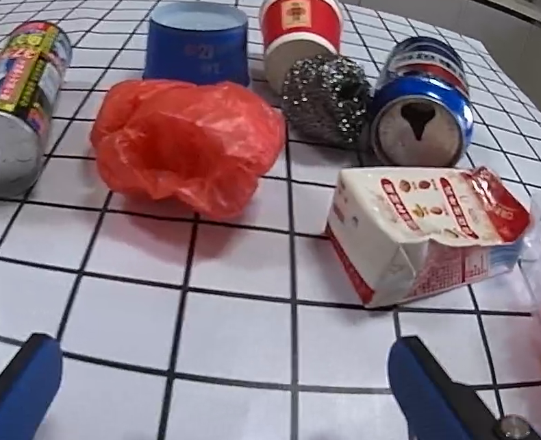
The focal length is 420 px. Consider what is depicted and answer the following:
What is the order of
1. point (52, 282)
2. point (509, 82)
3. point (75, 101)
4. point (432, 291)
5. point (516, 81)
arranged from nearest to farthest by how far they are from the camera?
point (52, 282) → point (432, 291) → point (75, 101) → point (509, 82) → point (516, 81)

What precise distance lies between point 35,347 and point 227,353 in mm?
74

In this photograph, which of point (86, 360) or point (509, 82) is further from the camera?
point (509, 82)

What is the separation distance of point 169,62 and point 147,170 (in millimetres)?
118

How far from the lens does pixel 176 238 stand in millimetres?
184

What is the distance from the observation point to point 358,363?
6.08 inches

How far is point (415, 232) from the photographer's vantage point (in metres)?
0.165

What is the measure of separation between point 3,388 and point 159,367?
2.84 inches

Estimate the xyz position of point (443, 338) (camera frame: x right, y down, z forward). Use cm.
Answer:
(7.6, 5.1, 16.7)

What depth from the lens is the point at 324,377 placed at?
0.148 metres

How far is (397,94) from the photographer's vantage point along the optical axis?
208mm

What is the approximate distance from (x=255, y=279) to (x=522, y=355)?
0.134 m

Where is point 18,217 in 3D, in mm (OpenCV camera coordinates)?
(-121, -1, 176)

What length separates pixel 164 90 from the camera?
177 mm

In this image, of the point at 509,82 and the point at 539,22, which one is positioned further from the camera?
the point at 539,22

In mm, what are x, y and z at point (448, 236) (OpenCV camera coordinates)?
(79, 7, 173)

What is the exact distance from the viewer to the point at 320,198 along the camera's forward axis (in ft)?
0.714

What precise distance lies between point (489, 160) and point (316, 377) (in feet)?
0.730

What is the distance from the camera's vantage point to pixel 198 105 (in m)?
0.169

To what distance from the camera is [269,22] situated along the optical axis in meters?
0.276

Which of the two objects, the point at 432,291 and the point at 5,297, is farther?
the point at 432,291

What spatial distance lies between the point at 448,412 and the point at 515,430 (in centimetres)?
1.6

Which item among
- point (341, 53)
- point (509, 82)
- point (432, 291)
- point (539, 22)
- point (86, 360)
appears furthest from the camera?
point (539, 22)
